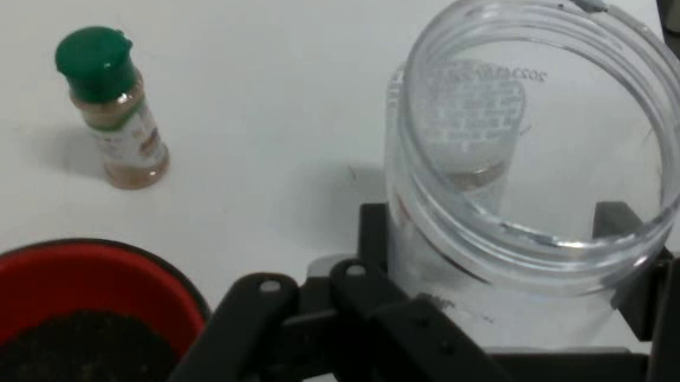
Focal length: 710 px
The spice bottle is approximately 3.4 cm in width.
